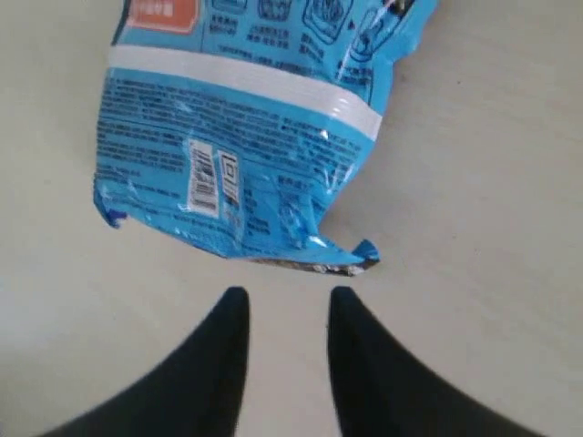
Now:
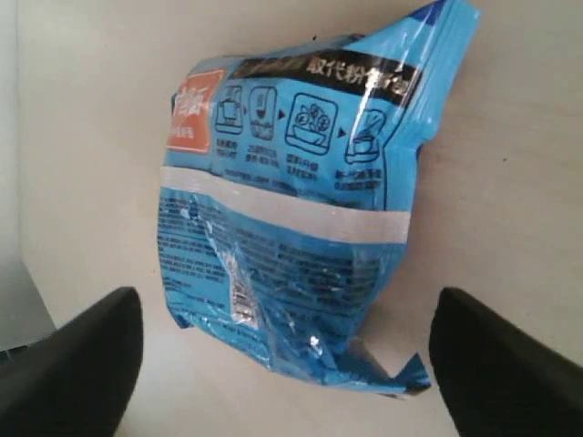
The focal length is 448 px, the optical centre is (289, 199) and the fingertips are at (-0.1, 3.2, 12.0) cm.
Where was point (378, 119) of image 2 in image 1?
[376, 24]
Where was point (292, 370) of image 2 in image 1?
[266, 244]
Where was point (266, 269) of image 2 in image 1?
[266, 141]
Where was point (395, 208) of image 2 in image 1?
[375, 108]
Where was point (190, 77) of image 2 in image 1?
out of view
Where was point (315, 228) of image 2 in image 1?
[321, 107]
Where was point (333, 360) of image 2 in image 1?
[316, 227]
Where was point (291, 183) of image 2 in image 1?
[300, 63]
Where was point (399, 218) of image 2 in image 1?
[375, 119]
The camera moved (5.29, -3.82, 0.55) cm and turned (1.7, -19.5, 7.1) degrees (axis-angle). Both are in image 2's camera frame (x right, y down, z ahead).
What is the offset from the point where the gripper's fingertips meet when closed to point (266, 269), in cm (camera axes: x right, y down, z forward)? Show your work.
Match in image 1: (266, 141)
Lens distortion: small
Corrected for the turn = (266, 141) rotated by (-1.7, 19.5, -7.1) degrees = (415, 146)
Disparity in x = 415 - 266 = 149 px
Pixels from centre = 415 - 289 = 126 px
Depth = (focal length * move right - pixels from centre * move ahead) / disparity = (448 * 5.29 - 126 * 0.55) / 149 = (2369.92 - 69.3) / 149 = 2300.62 / 149 = 15.4 cm
Right of the camera = (x - centre x) * depth / focal length = (266 - 289) * 15.4 / 448 = -0.8 cm
Down from the camera = (y - centre y) * depth / focal length = (269 - 199) * 15.4 / 448 = 2.4 cm
From the fingertips = (right, down, depth) - fingertips = (-0.8, 2.4, 15.4) - (-0.1, 3.2, 12.0) = (-0.7, -0.8, 3.4) cm
Between the fingers? no
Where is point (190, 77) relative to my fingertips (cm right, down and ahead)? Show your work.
Match in image 1: out of view, so can't triangulate
Depth by eye ~ 19.6 cm
Right of the camera = (x - centre x) * depth / focal length = (190 - 289) * 19.6 / 448 = -4.3 cm
Down from the camera = (y - centre y) * depth / focal length = (77 - 199) * 19.6 / 448 = -5.3 cm
From the fingertips = (right, down, depth) - fingertips = (-4.3, -5.3, 19.6) - (-0.1, 3.2, 12.0) = (-4.2, -8.5, 7.6) cm
Between the fingers? no
